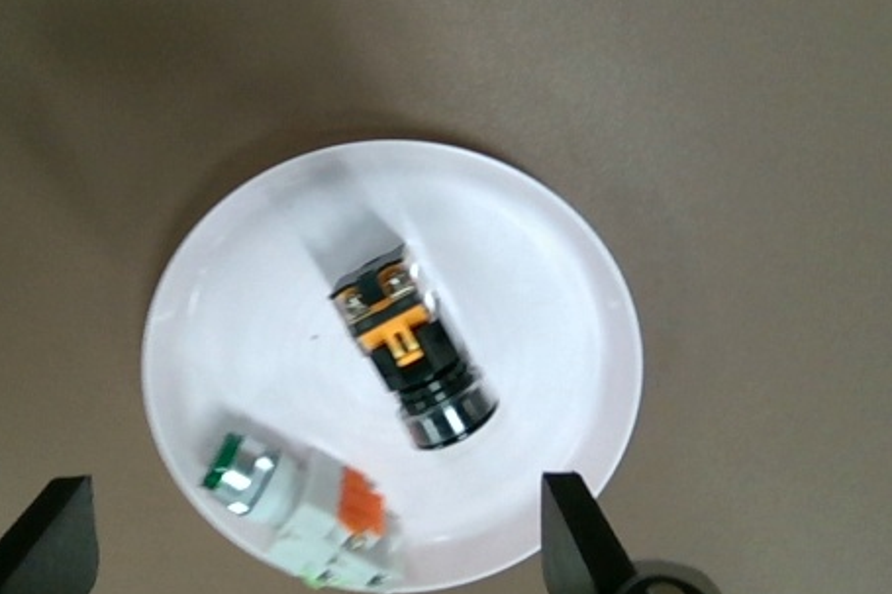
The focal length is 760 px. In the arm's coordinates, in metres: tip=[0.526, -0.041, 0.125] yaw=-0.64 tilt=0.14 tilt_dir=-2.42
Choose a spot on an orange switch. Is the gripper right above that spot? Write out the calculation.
Orange switch: pixel (412, 346)
Going straight down, the gripper lands at: (341, 309)
Error right in the picture ≈ 0.024 m
Error up in the picture ≈ -0.010 m
Picture right, in the arm's axes = (cos(yaw), sin(yaw)) = (cos(-0.64), sin(-0.64)) = (0.802, -0.597)
Picture up, in the arm's axes = (-sin(yaw), cos(yaw)) = (0.597, 0.802)
Move = error right × picture right + error up × picture up = 0.024 × (0.802, -0.597) + (-0.010) × (0.597, 0.802) = (0.013, -0.022) m
Goal = tip + move = (0.526, -0.041) + (0.013, -0.022) = (0.539, -0.063) m
Distance to move = √(0.013² + (-0.022)²) = 0.026 m
Lined up (within 0.02 m)? 0.026 ≥ 0.02, so no
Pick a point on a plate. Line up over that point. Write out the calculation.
Plate: pixel (567, 257)
Going straight down, the gripper lands at: (341, 309)
Error right in the picture ≈ 0.082 m
Error up in the picture ≈ 0.012 m
Picture right, in the arm's axes = (cos(yaw), sin(yaw)) = (cos(-0.64), sin(-0.64)) = (0.802, -0.597)
Picture up, in the arm's axes = (-sin(yaw), cos(yaw)) = (0.597, 0.802)
Move = error right × picture right + error up × picture up = 0.082 × (0.802, -0.597) + 0.012 × (0.597, 0.802) = (0.073, -0.039) m
Goal = tip + move = (0.526, -0.041) + (0.073, -0.039) = (0.599, -0.080) m
Distance to move = √(0.073² + (-0.039)²) = 0.083 m
Already lined up (within 0.02 m)? 0.083 ≥ 0.02, so no
